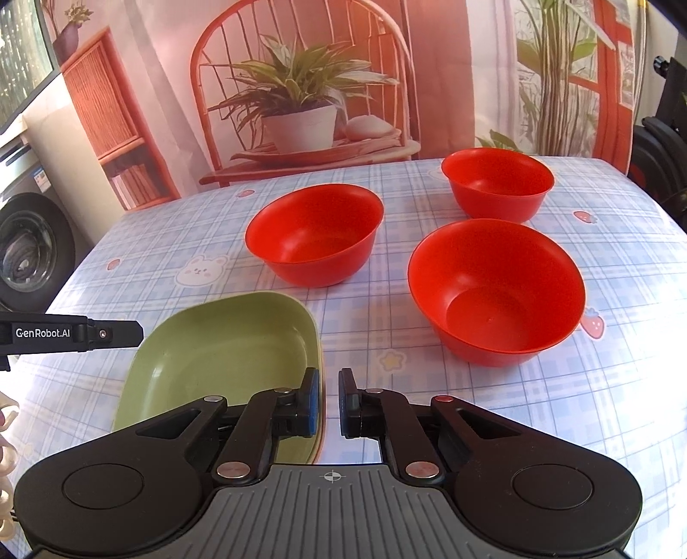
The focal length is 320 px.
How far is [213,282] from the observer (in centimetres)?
31.6

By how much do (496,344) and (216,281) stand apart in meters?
0.262

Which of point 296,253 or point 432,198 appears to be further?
point 432,198

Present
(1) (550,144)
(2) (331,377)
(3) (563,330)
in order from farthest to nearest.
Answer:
1. (1) (550,144)
2. (2) (331,377)
3. (3) (563,330)

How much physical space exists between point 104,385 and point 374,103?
1.940 feet

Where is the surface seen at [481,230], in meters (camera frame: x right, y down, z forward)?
(0.114, -0.053, 0.217)

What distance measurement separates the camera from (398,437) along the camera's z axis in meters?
0.069

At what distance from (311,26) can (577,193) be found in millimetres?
484

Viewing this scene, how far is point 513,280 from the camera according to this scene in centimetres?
21.7

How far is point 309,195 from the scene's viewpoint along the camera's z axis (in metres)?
0.301

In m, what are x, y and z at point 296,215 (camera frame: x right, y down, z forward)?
(-0.031, -0.084, 0.306)

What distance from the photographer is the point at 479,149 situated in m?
0.305

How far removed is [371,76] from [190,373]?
54.1 cm

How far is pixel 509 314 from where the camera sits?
0.695ft

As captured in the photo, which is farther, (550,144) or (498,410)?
(550,144)

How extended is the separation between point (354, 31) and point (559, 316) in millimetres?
527

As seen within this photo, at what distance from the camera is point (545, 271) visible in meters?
0.191

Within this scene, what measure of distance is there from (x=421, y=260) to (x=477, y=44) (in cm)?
49.7

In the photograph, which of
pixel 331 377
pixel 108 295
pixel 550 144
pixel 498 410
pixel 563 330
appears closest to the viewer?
pixel 563 330

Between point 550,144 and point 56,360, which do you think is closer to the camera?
point 56,360

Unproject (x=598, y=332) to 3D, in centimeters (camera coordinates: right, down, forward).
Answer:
(20.8, 2.3, 18.2)

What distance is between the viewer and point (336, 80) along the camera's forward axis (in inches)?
18.60

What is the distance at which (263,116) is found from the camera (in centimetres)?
53.2
